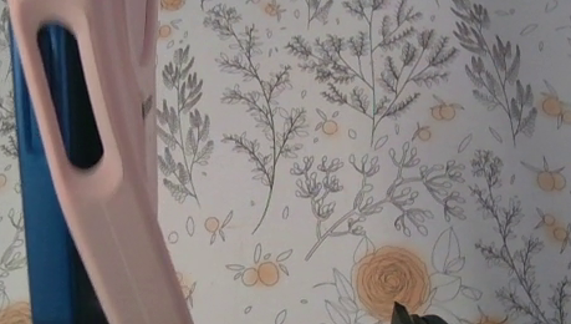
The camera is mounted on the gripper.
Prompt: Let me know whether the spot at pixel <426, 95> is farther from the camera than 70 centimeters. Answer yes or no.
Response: No

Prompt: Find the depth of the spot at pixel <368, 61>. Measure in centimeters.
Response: Approx. 33.7 centimeters

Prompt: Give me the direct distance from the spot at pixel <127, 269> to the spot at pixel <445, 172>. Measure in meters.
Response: Approx. 0.257 meters

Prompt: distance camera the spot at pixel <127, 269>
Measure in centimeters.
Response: Approx. 7.6 centimeters

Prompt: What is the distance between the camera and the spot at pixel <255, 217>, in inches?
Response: Approx. 11.9 inches

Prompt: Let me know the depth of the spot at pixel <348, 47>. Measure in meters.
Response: Approx. 0.342 meters

